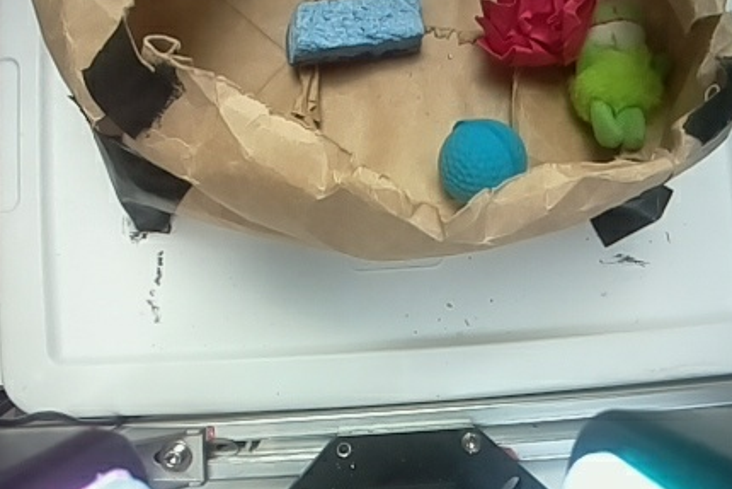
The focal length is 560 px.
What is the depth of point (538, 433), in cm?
27.8
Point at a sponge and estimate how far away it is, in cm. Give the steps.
Location: (358, 28)
Edge pixels: (287, 37), (420, 19)
Apparent size = √((420 − 287)² + (37 − 19)²) = 134 px
True size ≈ 6.7 cm
Distance from the camera = focal length × true size / apparent size = 560 × 6.7 / 134 = 28.0 cm
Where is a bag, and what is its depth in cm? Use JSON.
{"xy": [300, 183], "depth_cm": 16.5}
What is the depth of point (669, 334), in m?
0.28
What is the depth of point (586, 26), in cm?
24.9
